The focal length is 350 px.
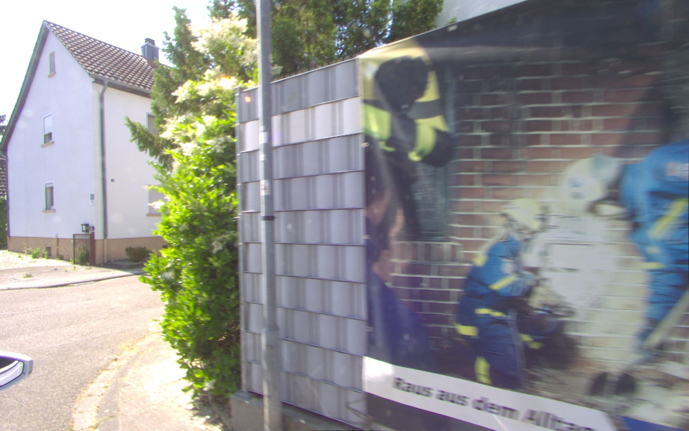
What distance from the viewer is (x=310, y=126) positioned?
2155mm

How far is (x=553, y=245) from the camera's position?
144 cm

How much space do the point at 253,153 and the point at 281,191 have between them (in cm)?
36

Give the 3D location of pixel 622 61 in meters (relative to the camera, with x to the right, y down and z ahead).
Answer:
(1.04, -0.58, 1.33)

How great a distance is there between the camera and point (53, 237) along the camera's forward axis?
14.9m

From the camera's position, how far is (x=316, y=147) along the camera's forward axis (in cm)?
214

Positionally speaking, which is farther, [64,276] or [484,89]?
[64,276]

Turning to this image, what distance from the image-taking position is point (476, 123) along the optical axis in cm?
164

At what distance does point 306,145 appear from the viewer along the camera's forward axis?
216 centimetres

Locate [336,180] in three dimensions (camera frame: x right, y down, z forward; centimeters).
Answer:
(-5, -23, 207)

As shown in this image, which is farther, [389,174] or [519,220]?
[389,174]

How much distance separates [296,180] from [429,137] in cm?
89

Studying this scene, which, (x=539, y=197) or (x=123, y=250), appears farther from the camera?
(x=123, y=250)

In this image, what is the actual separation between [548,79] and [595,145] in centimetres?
34

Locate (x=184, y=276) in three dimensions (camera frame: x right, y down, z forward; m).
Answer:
(-4.62, 1.51, 10.14)

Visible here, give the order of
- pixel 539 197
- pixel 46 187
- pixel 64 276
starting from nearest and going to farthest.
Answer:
1. pixel 539 197
2. pixel 64 276
3. pixel 46 187

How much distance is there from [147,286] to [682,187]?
378 inches

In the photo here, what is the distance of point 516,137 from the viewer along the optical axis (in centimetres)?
147

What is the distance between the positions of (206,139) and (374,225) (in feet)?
6.49

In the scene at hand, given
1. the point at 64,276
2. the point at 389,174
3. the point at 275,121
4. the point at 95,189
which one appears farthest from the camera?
the point at 95,189

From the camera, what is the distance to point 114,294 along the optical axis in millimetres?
7630

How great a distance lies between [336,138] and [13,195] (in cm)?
2285

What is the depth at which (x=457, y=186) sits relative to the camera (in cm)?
158
